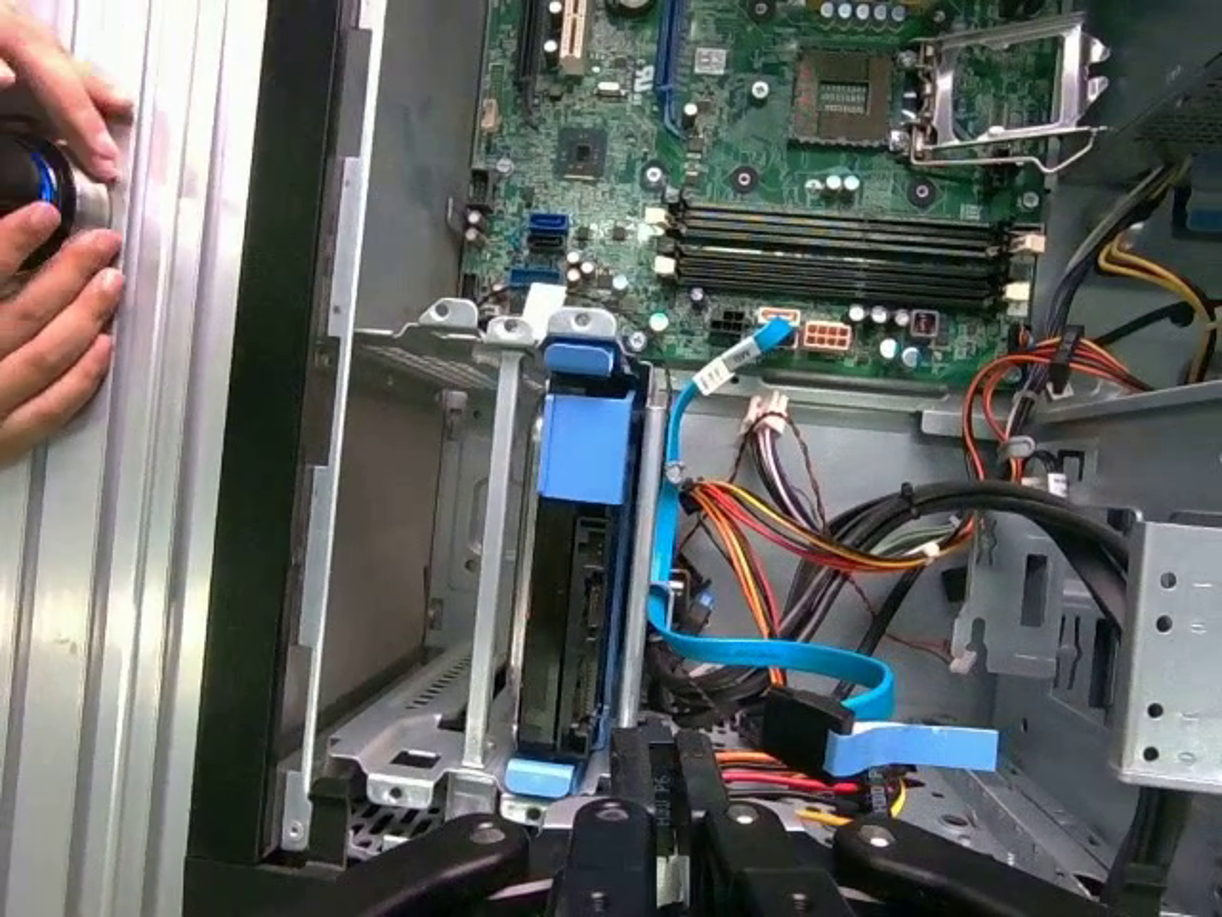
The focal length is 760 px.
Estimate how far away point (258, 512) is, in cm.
17.9
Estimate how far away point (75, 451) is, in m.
0.372
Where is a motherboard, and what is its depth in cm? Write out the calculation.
Location: (694, 163)
Endpoints: (470, 187), (1043, 193)
Size in the image = √((1043 - 470)² + (193 - 187)²) = 573 px
True size ≈ 24.2 cm
Depth = focal length · true size / size in the image = 760 · 24.2 / 573 = 32.1 cm
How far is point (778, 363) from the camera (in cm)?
32.5
